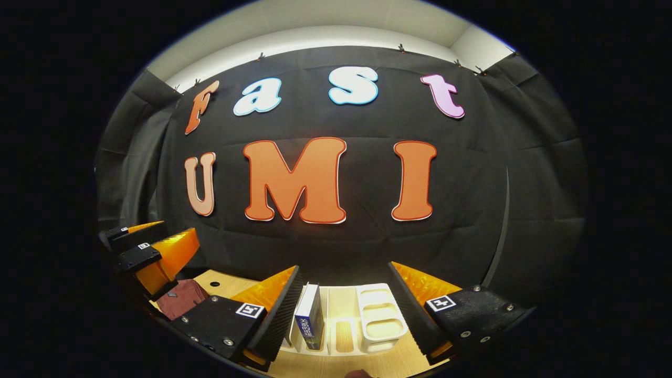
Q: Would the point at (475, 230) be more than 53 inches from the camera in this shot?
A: no
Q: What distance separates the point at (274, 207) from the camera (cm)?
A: 54.3 centimeters
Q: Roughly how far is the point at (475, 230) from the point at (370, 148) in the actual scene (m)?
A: 0.613 meters
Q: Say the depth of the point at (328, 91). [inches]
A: 21.8 inches
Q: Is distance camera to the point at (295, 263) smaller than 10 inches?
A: no
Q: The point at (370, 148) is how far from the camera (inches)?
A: 20.4 inches
